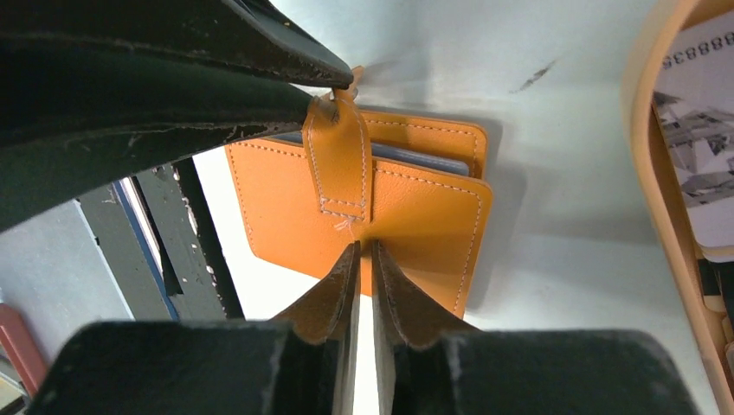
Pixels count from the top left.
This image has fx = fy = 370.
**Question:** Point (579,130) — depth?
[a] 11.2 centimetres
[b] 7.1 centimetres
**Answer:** a

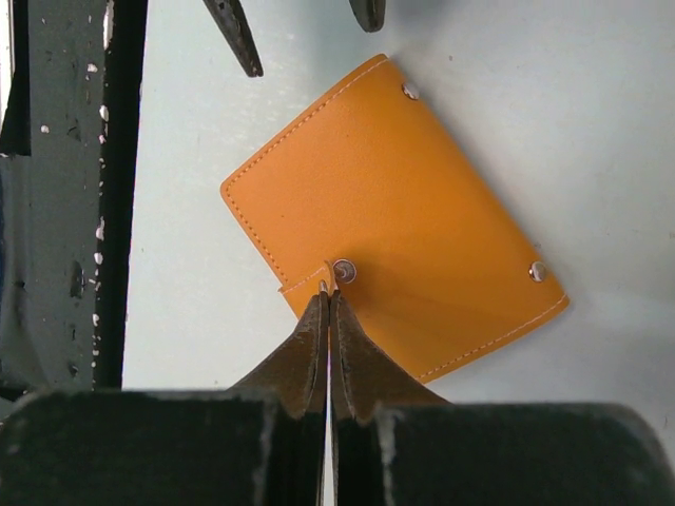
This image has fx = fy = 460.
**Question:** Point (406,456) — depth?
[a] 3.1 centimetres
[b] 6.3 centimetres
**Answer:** a

